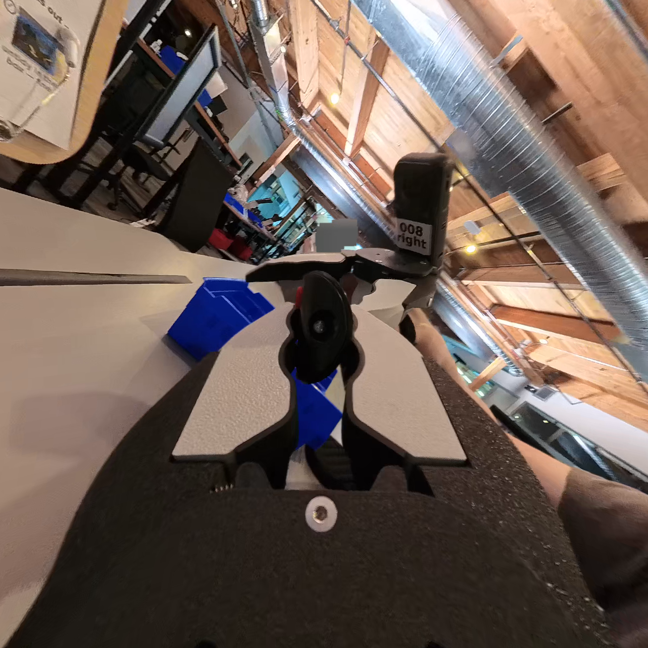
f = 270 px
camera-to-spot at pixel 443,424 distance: 7cm
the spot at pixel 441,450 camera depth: 6cm
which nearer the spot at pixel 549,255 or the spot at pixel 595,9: The spot at pixel 595,9
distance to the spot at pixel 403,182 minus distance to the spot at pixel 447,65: -172cm
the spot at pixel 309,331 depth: 11cm
